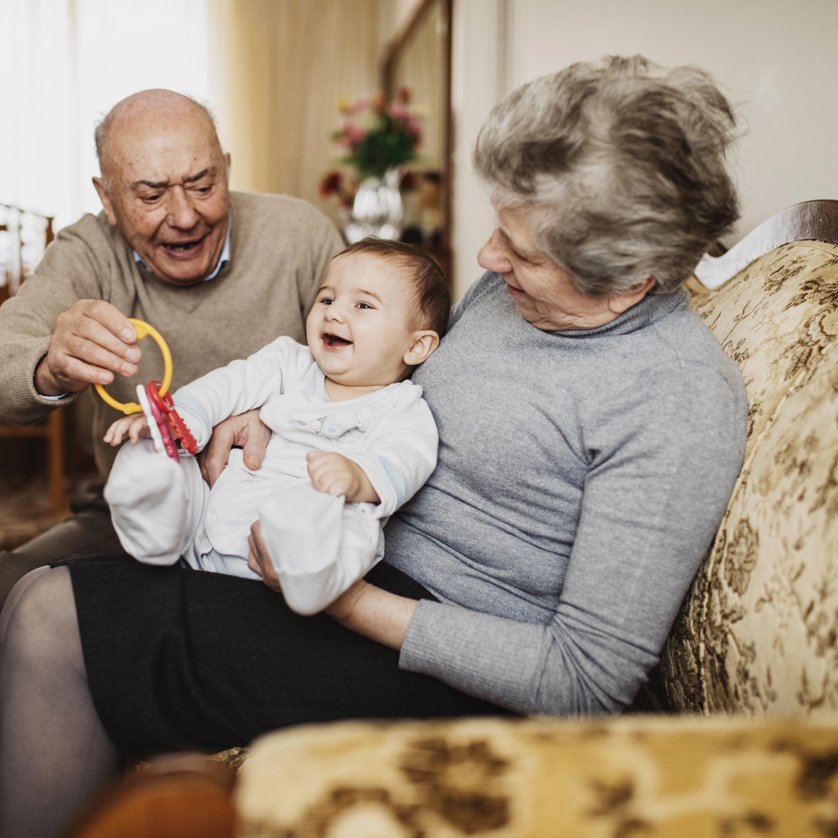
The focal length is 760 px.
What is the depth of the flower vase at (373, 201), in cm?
356.8
